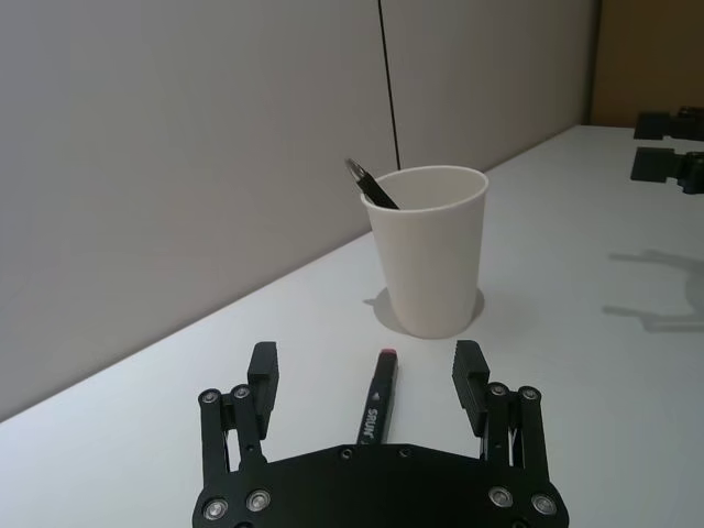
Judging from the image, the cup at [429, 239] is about 131 millimetres long.
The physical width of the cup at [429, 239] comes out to 72 millimetres.
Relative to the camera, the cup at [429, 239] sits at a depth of 280 millimetres.
